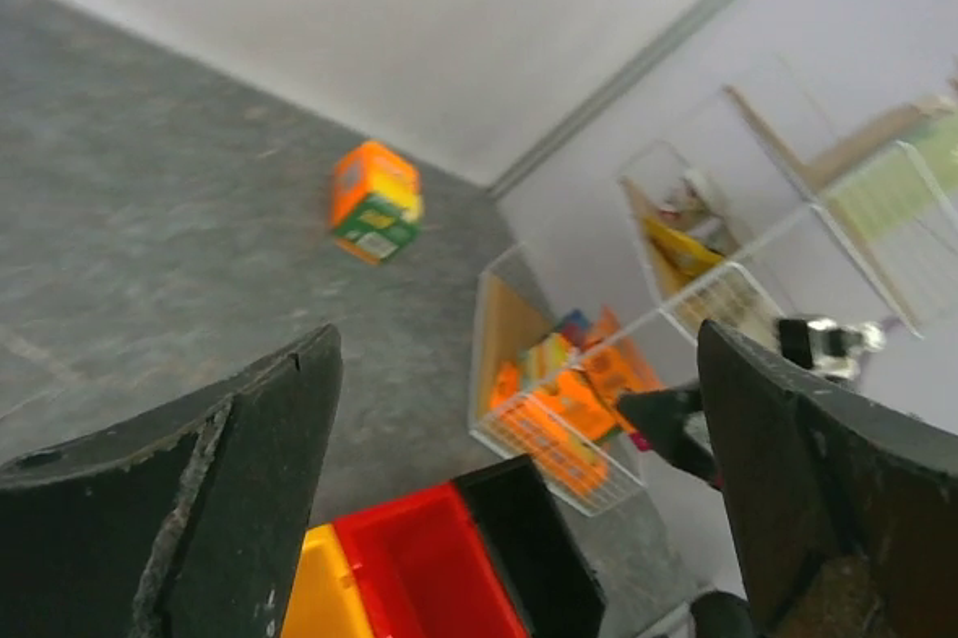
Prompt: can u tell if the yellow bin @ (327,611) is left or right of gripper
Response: left

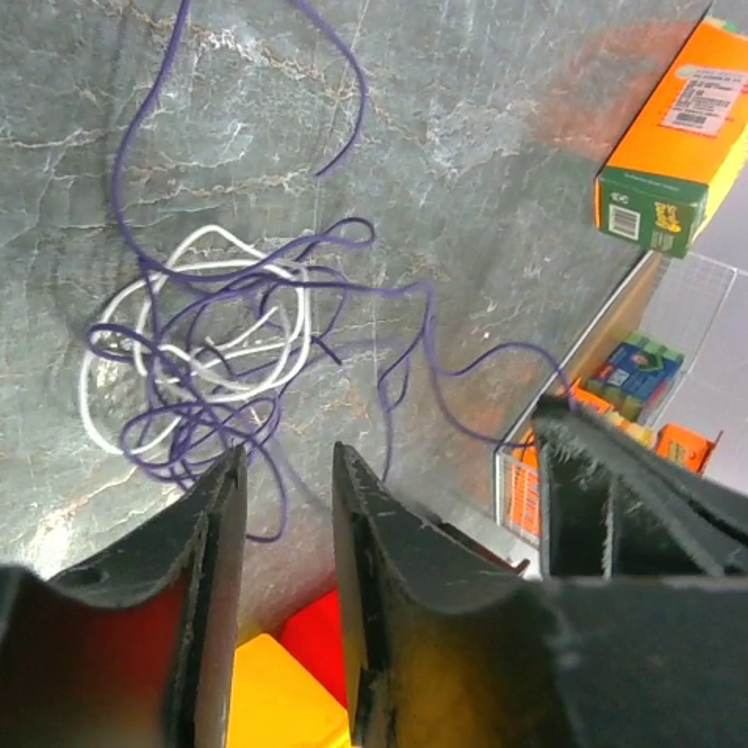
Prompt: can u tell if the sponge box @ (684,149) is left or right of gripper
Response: right

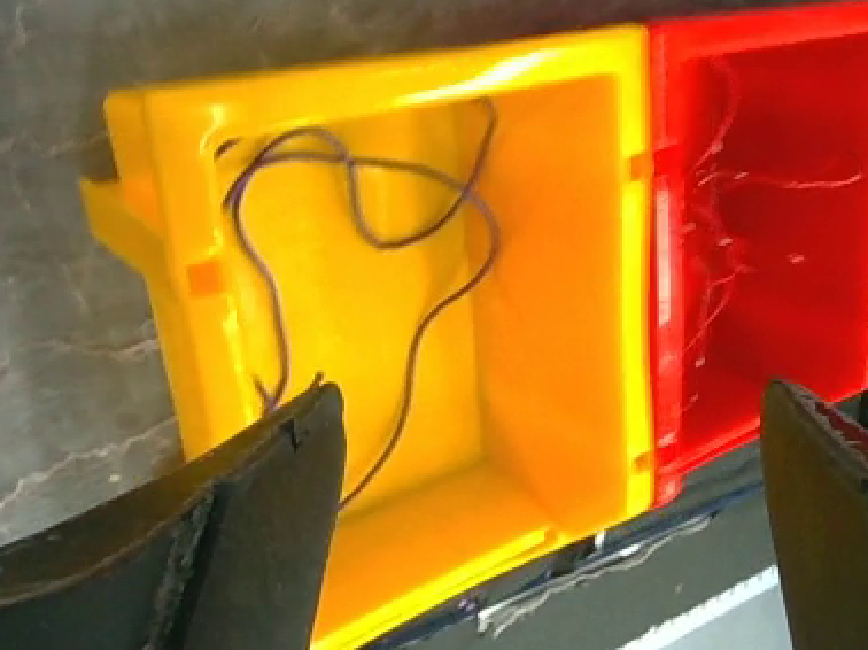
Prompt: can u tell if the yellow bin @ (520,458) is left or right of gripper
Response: left

